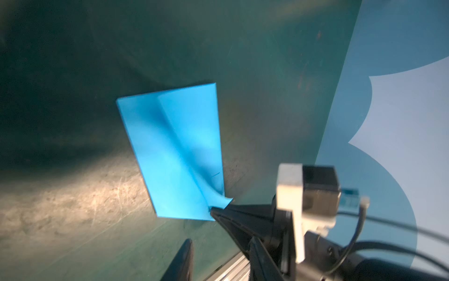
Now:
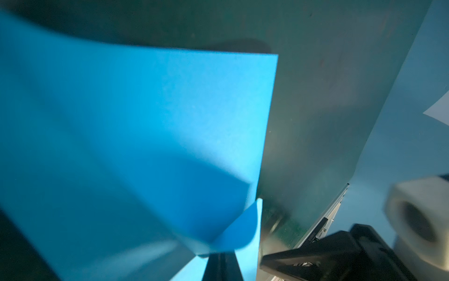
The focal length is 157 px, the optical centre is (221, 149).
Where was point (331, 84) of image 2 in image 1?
[272, 103]
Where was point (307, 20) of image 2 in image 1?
[254, 73]
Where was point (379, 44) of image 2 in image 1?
[301, 89]
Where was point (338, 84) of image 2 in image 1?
[276, 104]
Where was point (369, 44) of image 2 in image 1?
[293, 88]
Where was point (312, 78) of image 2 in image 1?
[259, 97]
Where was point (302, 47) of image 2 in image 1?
[252, 82]
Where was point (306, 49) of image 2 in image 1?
[254, 83]
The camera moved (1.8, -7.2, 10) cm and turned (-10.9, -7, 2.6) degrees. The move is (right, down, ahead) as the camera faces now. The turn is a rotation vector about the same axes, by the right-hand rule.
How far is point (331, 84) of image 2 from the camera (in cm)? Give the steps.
In image 1: (272, 103)
Lens distortion: small, but non-square pixels can throw off triangulation
Estimated depth ~ 13.3 cm
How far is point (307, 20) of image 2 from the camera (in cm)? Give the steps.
In image 1: (254, 73)
Lens distortion: small, but non-square pixels can throw off triangulation
Estimated depth ~ 8.1 cm
